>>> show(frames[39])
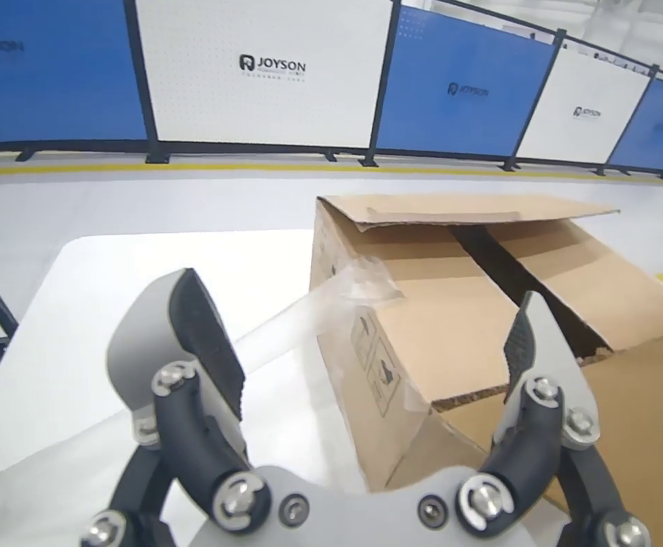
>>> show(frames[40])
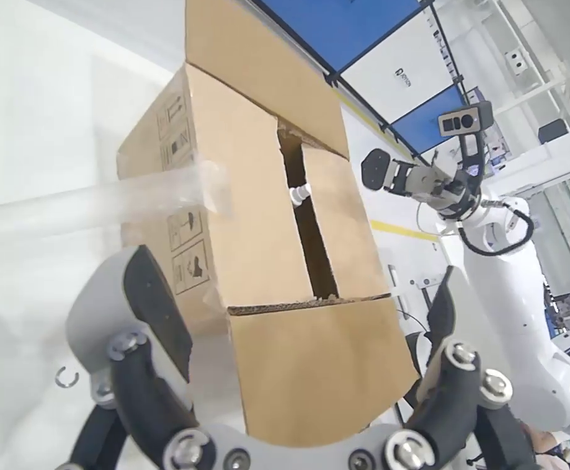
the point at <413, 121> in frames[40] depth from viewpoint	14 ft
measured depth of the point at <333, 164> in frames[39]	9 ft
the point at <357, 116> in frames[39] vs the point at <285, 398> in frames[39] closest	the point at <285, 398> in frames[39]
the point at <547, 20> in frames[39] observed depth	15 ft
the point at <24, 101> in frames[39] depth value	6 ft
